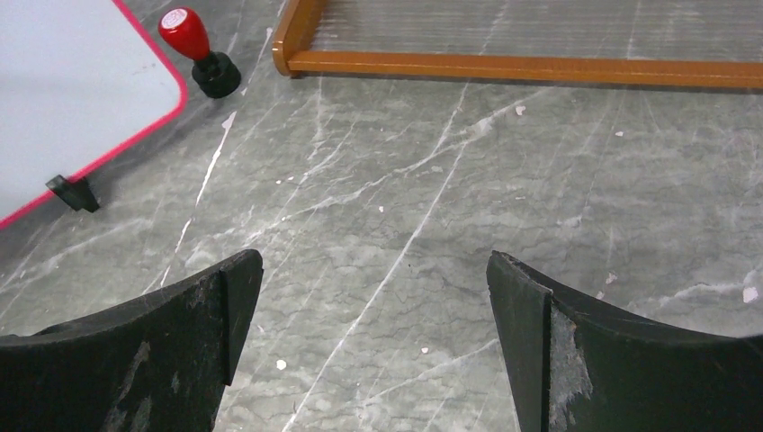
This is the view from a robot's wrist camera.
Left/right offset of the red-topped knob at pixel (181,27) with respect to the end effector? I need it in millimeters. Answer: Just about 167mm left.
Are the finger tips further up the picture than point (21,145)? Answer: No.
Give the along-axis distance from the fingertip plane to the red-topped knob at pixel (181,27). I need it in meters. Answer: 0.243m or so.
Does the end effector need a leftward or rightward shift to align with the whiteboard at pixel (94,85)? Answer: Left, as far as I can tell.
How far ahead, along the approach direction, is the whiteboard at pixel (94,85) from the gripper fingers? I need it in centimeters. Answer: Around 18.3cm forward.
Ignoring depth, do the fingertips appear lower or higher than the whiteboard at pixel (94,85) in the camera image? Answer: The fingertips are lower in the camera image.
